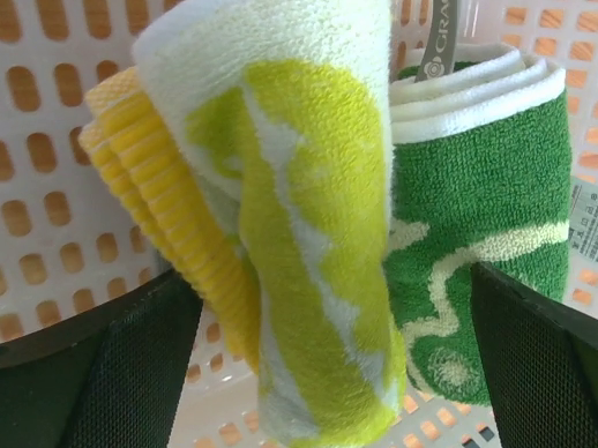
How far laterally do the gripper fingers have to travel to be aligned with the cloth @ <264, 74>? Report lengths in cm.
Left by 1.3 cm.
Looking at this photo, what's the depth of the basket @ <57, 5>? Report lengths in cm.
10.4 cm.
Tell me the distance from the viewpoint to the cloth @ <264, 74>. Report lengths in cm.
8.3 cm.
